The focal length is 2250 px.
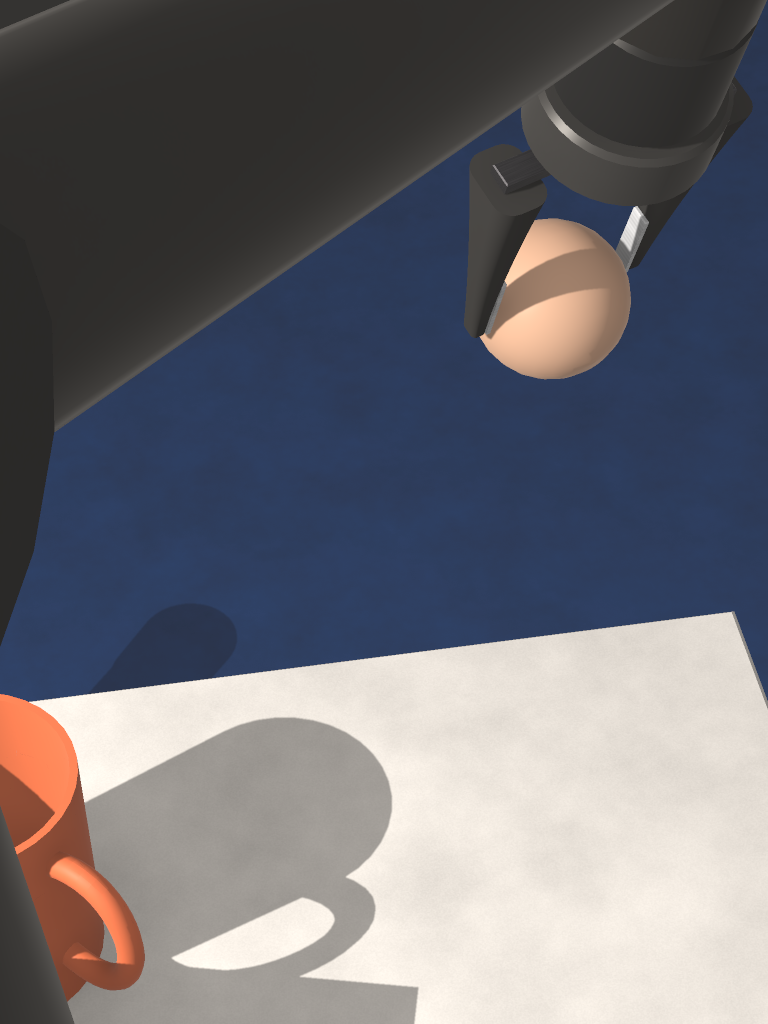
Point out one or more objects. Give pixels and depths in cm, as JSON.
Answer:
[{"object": "mug", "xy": [61, 852], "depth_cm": 80.0}]

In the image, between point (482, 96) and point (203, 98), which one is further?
point (482, 96)

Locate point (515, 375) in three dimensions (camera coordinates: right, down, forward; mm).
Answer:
(131, -136, 2251)

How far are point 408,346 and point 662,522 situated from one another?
346 millimetres

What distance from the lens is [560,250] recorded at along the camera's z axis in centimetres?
91.0

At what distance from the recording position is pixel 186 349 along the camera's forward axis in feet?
7.49

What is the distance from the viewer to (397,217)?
7.985 ft

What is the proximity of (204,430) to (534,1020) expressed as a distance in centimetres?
139.4

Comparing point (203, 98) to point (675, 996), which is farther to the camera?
point (675, 996)

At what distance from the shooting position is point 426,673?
972mm

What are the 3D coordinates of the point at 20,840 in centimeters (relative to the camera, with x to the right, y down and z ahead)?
(-14.4, 13.0, 89.2)

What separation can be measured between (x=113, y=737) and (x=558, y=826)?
0.19 m

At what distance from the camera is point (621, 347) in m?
2.28

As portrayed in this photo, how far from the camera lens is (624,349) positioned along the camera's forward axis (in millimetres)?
2277

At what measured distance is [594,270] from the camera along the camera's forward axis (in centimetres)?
91.1

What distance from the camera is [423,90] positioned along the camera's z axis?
17.44 inches

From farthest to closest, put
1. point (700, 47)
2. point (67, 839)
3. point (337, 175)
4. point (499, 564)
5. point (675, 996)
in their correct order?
point (499, 564) → point (675, 996) → point (67, 839) → point (700, 47) → point (337, 175)
